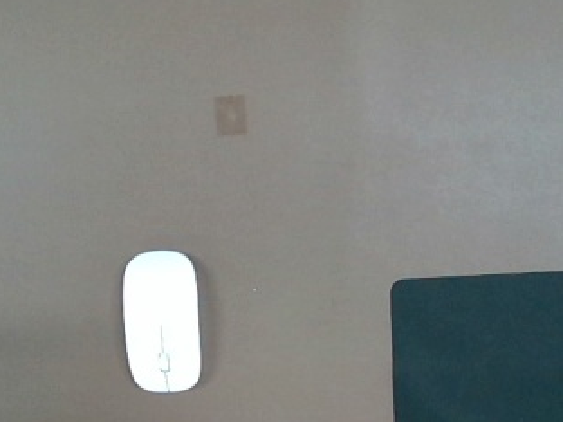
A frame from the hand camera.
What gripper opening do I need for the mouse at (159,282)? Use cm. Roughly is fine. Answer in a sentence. The mouse at (159,282) has a width of 6 centimetres.
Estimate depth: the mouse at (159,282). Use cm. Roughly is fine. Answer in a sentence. The z-distance from the camera to the mouse at (159,282) is 55 centimetres.
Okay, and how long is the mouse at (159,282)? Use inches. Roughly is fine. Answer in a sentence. The real-world length of the mouse at (159,282) comes to approximately 4 inches.
